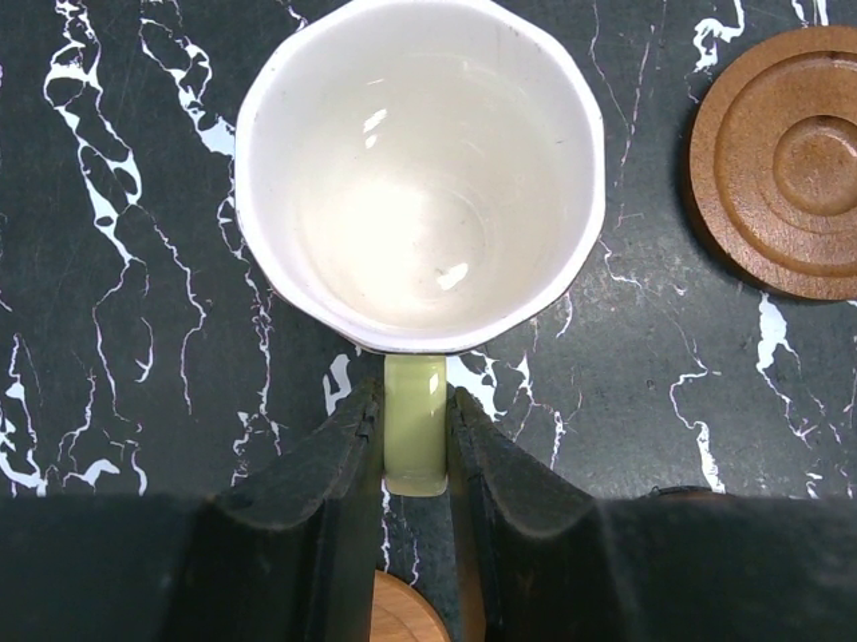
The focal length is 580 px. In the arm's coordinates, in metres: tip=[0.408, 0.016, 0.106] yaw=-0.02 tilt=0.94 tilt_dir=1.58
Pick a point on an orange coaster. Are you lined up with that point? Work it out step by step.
Orange coaster: at (403, 618)
Spot straight below the gripper: (414, 395)
Offset right in the image ≈ -0.008 m
Offset up in the image ≈ -0.093 m
Image right, in the arm's axes = (cos(yaw), sin(yaw)) = (cos(-0.02), sin(-0.02)) = (1.000, -0.020)
Image up, in the arm's axes = (-sin(yaw), cos(yaw)) = (0.020, 1.000)
Move = offset right × image right + offset up × image up = -0.008 × (1.000, -0.020) + (-0.093) × (0.020, 1.000) = (-0.010, -0.093) m
Goal = tip + move = (0.408, 0.016) + (-0.010, -0.093) = (0.398, -0.077) m
Length of the move = √((-0.010)² + (-0.093)²) = 0.094 m
Lined up (within 0.02 m)? 0.094 ≥ 0.02, so no
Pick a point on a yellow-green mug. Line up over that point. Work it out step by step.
Yellow-green mug: at (419, 121)
Spot straight below the gripper: (414, 395)
Offset right in the image ≈ 0.001 m
Offset up in the image ≈ 0.071 m
Image right, in the arm's axes = (cos(yaw), sin(yaw)) = (cos(-0.02), sin(-0.02)) = (1.000, -0.020)
Image up, in the arm's axes = (-sin(yaw), cos(yaw)) = (0.020, 1.000)
Move = offset right × image right + offset up × image up = 0.001 × (1.000, -0.020) + 0.071 × (0.020, 1.000) = (0.002, 0.071) m
Goal = tip + move = (0.408, 0.016) + (0.002, 0.071) = (0.410, 0.087) m
Length of the move = √(0.002² + 0.071²) = 0.071 m
Lined up already (within 0.02 m)? 0.071 ≥ 0.02, so no
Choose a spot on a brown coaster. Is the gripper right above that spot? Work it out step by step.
Brown coaster: at (833, 143)
Spot straight below the gripper: (414, 395)
Offset right in the image ≈ 0.165 m
Offset up in the image ≈ 0.097 m
Image right, in the arm's axes = (cos(yaw), sin(yaw)) = (cos(-0.02), sin(-0.02)) = (1.000, -0.020)
Image up, in the arm's axes = (-sin(yaw), cos(yaw)) = (0.020, 1.000)
Move = offset right × image right + offset up × image up = 0.165 × (1.000, -0.020) + 0.097 × (0.020, 1.000) = (0.167, 0.094) m
Goal = tip + move = (0.408, 0.016) + (0.167, 0.094) = (0.575, 0.110) m
Length of the move = √(0.167² + 0.094²) = 0.192 m
Lined up (within 0.02 m)? 0.192 ≥ 0.02, so no
